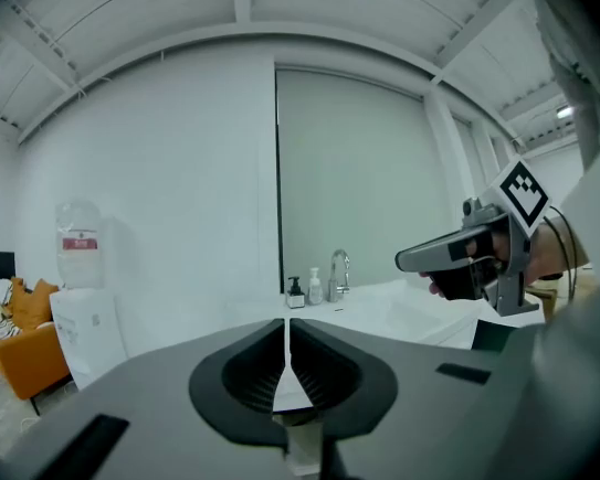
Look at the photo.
Query: What is the depth value of point column 428, row 306 (millimetres)?
Result: 643mm
Query: Is point column 413, row 280 out past 1500mm from the camera?
Result: no
Query: Estimate how far point column 305, row 89 lies from point column 370, row 213 in the physical scene. Use millimetres.
Result: 1072mm
Query: I want the one farther from the camera, point column 370, row 213 or point column 280, row 298.
Result: point column 370, row 213
Query: Which lies at the greater depth: point column 141, row 163 or point column 305, row 89?
Result: point column 305, row 89
